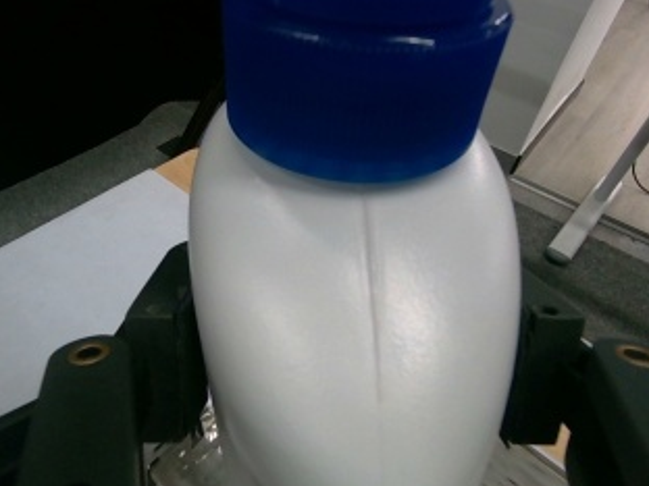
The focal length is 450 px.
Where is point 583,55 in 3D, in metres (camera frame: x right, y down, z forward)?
(0.915, -0.669, 1.668)

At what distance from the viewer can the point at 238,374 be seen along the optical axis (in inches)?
2.58

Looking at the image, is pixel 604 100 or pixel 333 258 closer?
pixel 333 258

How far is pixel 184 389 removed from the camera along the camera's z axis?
74 millimetres

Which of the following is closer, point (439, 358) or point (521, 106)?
point (439, 358)

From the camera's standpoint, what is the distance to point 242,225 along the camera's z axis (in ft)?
0.230

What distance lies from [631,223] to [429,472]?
5.718 feet

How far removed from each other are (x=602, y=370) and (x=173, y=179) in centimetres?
49.4

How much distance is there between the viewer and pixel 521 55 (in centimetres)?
143.2

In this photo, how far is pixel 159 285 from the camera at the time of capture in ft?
0.262

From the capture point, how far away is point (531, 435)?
8.0cm

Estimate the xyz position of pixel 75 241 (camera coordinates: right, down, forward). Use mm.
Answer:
(-239, -1, 416)

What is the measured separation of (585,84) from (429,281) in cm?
250.8

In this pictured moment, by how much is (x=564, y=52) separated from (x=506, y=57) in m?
0.159

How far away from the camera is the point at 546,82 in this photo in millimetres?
1442

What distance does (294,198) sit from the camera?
7.1 cm

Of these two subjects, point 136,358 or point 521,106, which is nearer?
point 136,358

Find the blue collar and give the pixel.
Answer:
[369, 82]
